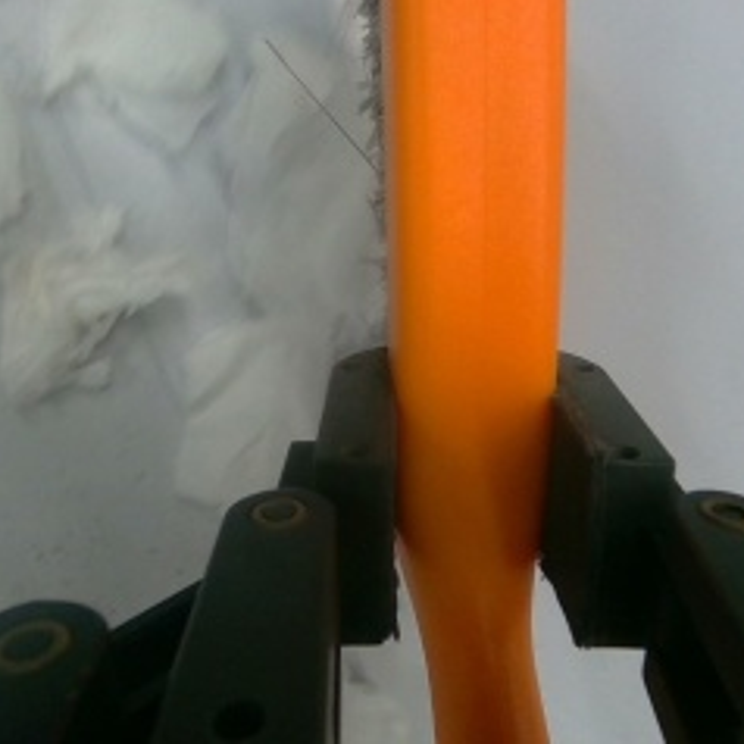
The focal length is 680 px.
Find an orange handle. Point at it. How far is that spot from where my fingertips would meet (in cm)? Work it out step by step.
Where the fingertips would meet: at (455, 407), depth ≈ 11.2 cm
Orange handle: at (473, 45), depth ≈ 8.0 cm
Forward = object depth - fingertip depth = 8.0 - 11.2 = -3.2 cm
Right of the fingertips ≈ 0.0 cm
Down from the fingertips ≈ -4.5 cm
Total distance = √(forward² + right² + down²) = √((-3.2)² + 0.0² + (-4.5)²) = 5.5 cm
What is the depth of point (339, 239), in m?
0.176
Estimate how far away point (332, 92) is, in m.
0.179
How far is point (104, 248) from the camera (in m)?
0.163
